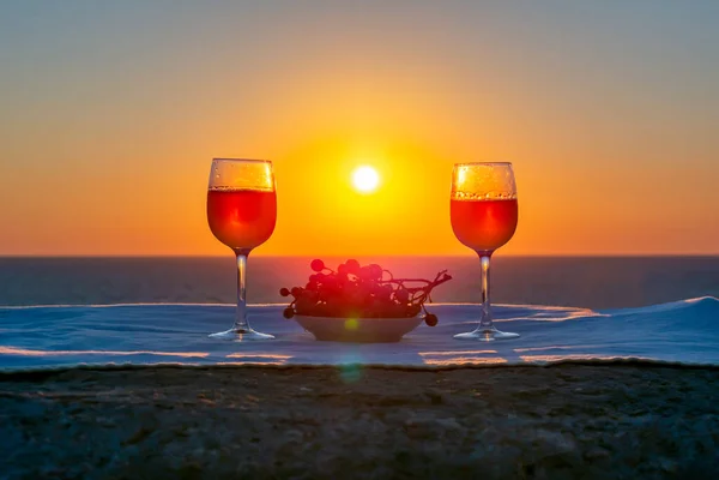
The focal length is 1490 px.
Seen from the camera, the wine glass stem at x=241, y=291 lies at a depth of 173 centimeters.
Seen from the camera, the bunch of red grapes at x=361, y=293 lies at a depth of 157 centimeters.
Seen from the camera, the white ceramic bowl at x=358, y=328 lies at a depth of 155 centimeters.
